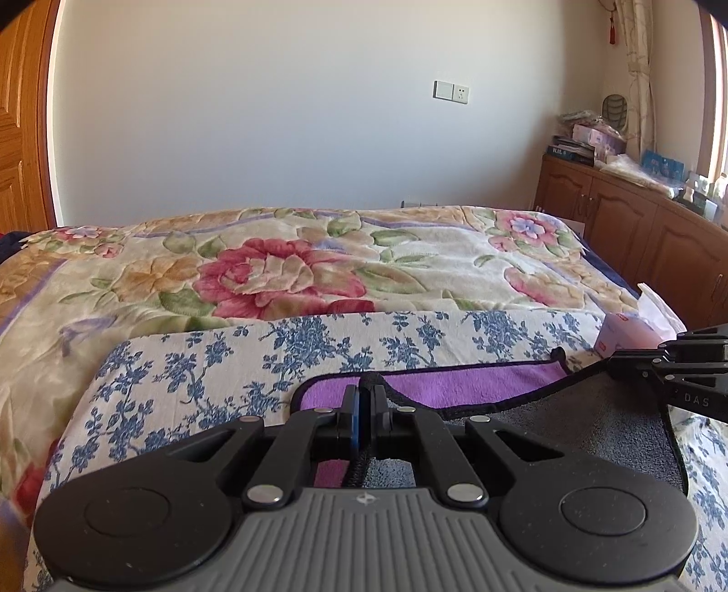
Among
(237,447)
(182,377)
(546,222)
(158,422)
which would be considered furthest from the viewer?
(546,222)

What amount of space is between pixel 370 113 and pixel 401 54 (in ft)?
1.017

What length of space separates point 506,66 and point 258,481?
5.845 feet

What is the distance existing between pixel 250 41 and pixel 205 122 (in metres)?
0.390

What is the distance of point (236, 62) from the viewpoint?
3.283ft

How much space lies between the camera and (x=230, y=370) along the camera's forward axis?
290 millimetres

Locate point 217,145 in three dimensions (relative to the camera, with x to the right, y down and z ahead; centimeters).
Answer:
(-62.1, -70.2, 118.1)

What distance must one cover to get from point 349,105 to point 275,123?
12.28 inches

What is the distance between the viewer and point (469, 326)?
377mm

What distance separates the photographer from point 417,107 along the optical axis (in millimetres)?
1255

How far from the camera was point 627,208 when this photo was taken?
1001 millimetres

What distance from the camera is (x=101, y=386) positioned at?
240mm

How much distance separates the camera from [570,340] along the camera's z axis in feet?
1.238

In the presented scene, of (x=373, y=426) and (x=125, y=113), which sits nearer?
(x=373, y=426)

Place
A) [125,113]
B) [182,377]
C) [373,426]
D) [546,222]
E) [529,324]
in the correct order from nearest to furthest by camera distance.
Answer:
[373,426] < [182,377] < [529,324] < [546,222] < [125,113]

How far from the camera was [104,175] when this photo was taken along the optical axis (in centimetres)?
108.9

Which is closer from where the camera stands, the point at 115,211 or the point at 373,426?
the point at 373,426

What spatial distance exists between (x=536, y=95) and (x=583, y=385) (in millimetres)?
1708

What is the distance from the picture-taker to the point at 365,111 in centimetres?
123.3

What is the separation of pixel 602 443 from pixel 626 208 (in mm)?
1326

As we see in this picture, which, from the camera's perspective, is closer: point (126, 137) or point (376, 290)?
point (376, 290)

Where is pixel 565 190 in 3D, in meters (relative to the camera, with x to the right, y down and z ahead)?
(0.955, -0.604, 1.352)

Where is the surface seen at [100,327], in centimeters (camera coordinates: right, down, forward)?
(-34.4, 1.5, 33.7)
